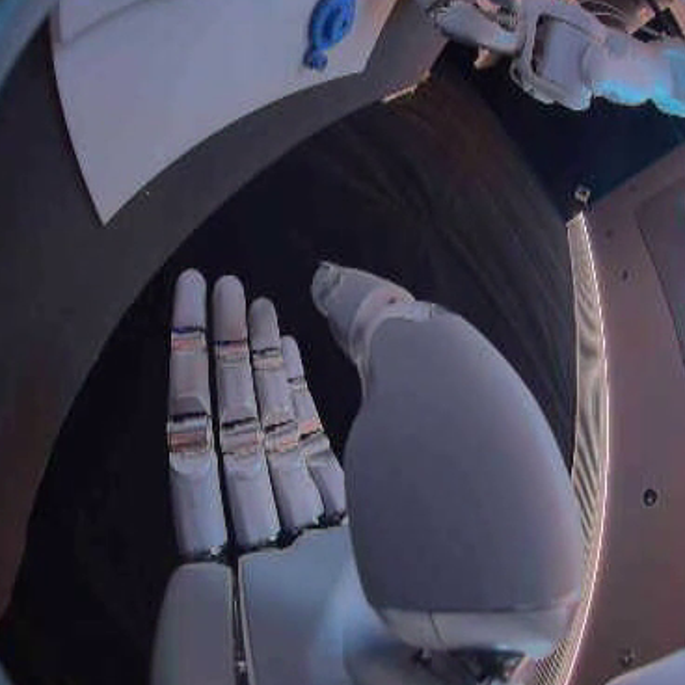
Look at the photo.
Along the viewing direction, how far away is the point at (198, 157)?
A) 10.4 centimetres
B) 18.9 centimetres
B
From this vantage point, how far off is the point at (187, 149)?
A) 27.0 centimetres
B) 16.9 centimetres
B
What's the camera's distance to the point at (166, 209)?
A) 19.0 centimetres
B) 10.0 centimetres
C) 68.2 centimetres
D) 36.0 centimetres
A
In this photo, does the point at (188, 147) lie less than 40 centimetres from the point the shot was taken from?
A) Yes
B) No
A
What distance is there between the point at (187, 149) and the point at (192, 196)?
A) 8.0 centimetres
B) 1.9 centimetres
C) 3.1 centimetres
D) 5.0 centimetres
D
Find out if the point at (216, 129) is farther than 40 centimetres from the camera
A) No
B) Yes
A
